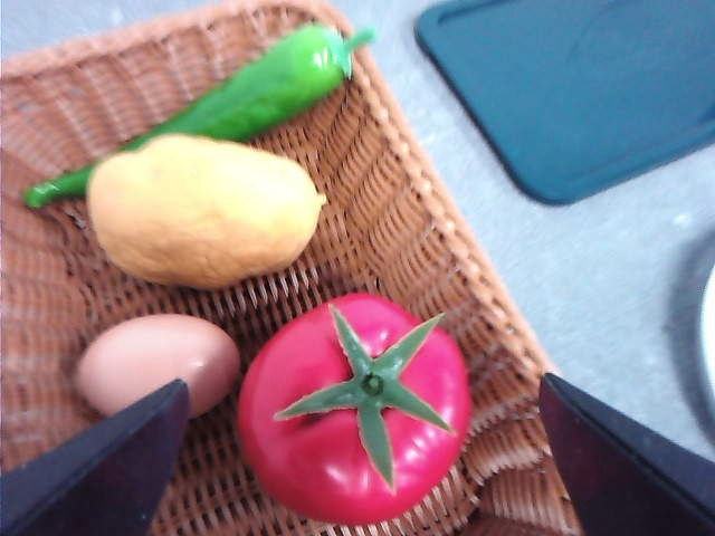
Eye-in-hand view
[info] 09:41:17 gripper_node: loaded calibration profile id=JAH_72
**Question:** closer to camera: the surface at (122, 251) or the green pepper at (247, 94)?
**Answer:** The surface at (122, 251).

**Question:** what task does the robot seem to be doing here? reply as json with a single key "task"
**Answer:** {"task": "picking food items from or placing them in a wicker basket"}

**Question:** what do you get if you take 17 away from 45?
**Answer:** it's 28

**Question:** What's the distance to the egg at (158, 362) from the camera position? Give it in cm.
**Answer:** About 19.5 centimetres.

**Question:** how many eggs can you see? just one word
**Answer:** one

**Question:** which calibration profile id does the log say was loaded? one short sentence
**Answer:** the loaded calibration profile id was JAH_72.

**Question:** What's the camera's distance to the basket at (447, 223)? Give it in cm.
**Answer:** About 20.8 centimetres.

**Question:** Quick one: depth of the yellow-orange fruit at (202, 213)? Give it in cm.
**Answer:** About 20.1 centimetres.

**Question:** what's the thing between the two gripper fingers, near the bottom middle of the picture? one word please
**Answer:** tomato

